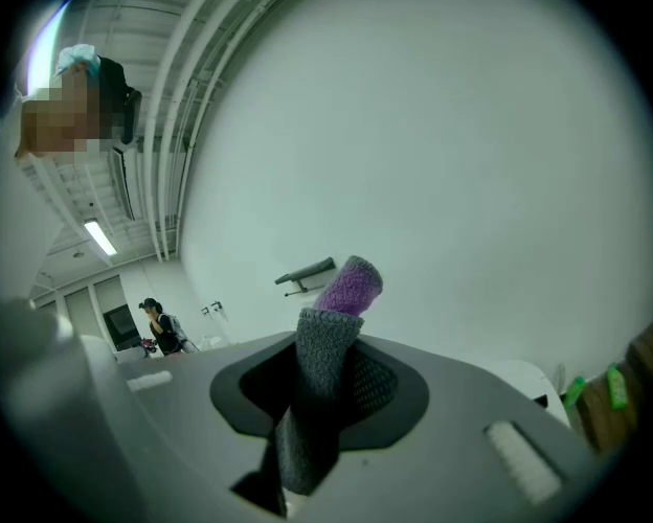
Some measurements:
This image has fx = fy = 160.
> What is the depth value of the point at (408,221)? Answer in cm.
The camera is 43.4 cm from the point at (408,221).
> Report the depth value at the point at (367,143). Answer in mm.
Roughly 417 mm from the viewpoint.
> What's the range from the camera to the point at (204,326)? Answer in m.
Looks like 2.967 m.
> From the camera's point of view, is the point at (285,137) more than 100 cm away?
no
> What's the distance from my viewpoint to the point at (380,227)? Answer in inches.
Approximately 19.2 in.
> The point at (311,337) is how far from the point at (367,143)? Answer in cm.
Close to 54.6 cm.
